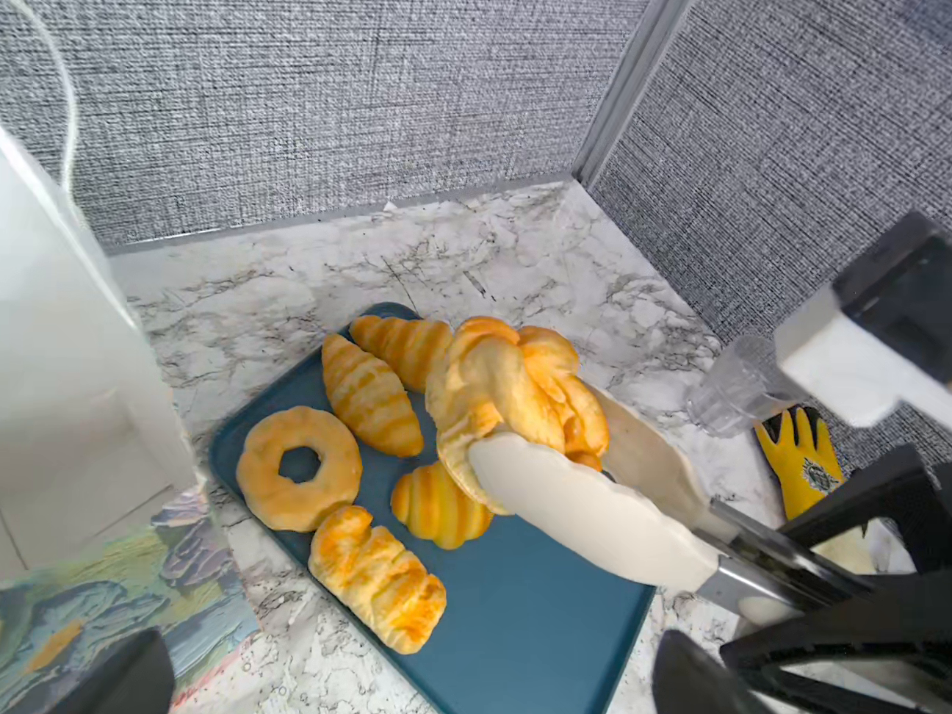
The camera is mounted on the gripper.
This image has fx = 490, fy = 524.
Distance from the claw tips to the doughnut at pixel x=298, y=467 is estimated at 355 mm.
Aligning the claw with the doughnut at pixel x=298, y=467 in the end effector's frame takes 91 mm left and 175 mm down.
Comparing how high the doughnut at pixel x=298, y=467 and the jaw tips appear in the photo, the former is higher.
